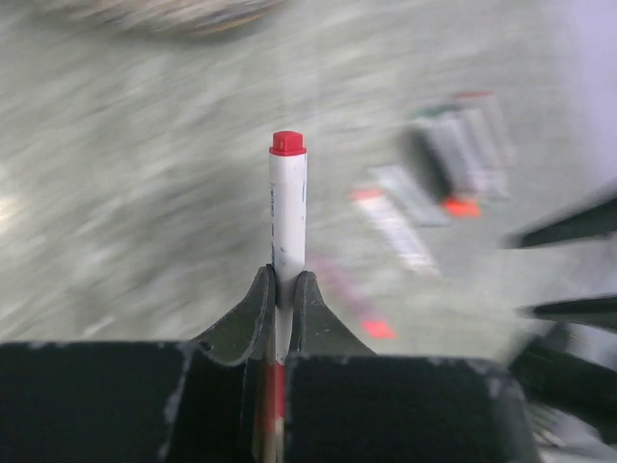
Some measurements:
Seen from the camera, the point at <80, 28> lies at a depth of 204 millimeters.
The point at <63, 116> and the point at <58, 324> are 112 millimeters apart.
The point at <58, 324> appears at a camera distance of 200 millimeters.
The range from the camera to the point at <577, 396> is 376 millimeters.
The vector from the point at <577, 396> to the point at <349, 320> has a length of 266 millimeters.
The point at <63, 116> is at a depth of 200 millimeters.
In camera coordinates, the point at <303, 22> has a depth of 280 millimeters.
